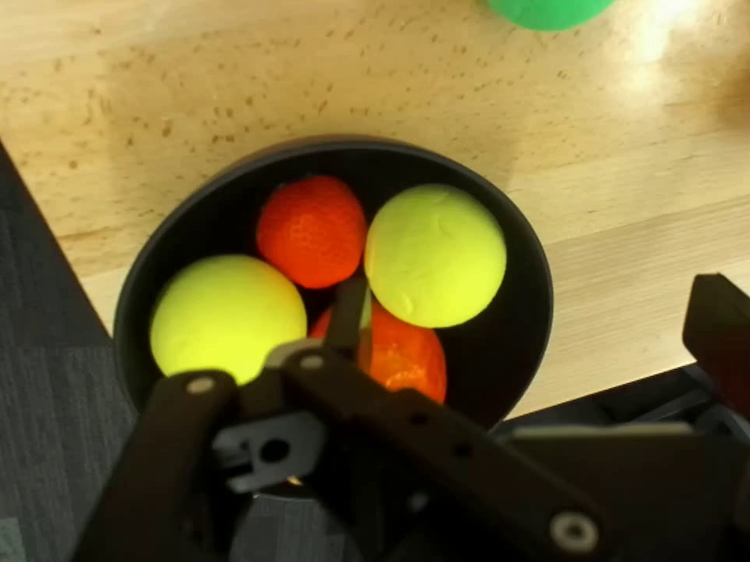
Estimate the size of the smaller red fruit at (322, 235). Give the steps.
Physical size: about 4.4 cm
Endpoints: (272, 194), (358, 265)
Size in pixels = sqrt((358 - 272)^2 + (265 - 194)^2) = 112 px
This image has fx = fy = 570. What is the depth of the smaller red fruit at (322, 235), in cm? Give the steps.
Depth = focal length * physical size / size in pixels = 570 * 4.4 / 112 = 22.4 cm
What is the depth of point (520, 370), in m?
0.27
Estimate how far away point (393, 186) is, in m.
0.25
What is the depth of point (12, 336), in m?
1.14
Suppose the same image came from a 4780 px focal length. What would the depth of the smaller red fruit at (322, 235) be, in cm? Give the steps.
Depth = focal length * physical size / size in pixels = 4780 * 4.4 / 112 = 187.8 cm
